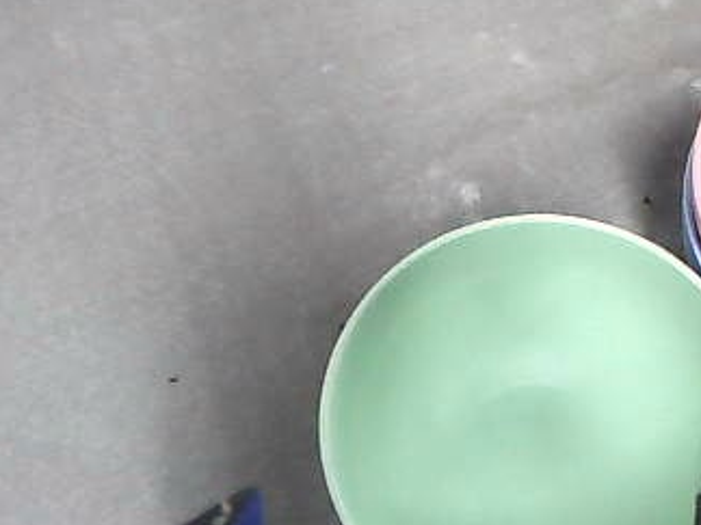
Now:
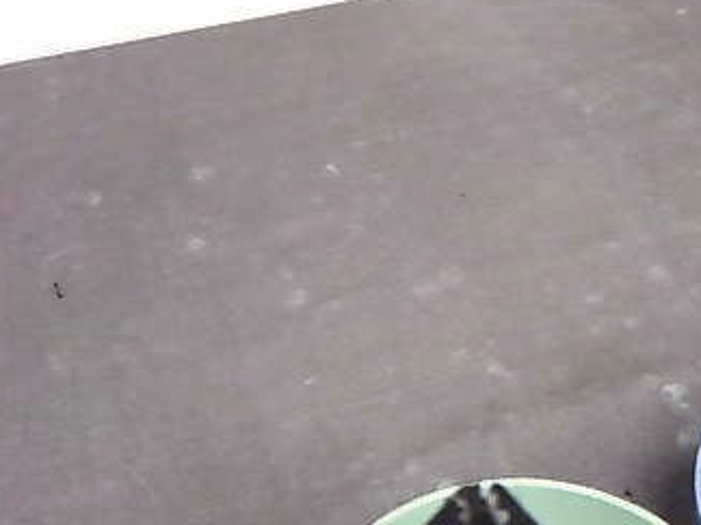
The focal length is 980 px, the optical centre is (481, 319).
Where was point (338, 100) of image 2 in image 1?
out of view
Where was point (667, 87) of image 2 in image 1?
out of view
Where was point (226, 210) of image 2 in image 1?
out of view
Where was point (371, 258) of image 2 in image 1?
out of view
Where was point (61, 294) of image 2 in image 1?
out of view
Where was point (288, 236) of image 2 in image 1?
out of view
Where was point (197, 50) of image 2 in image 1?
out of view
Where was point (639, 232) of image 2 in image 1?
out of view
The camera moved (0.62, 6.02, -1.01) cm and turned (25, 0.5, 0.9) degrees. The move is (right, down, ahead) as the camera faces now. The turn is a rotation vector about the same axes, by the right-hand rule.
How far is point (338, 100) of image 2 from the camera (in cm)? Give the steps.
In image 1: out of view, so can't triangulate
Depth ≈ 69.9 cm
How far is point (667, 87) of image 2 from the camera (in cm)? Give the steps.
In image 1: out of view, so can't triangulate
Depth ≈ 70.4 cm
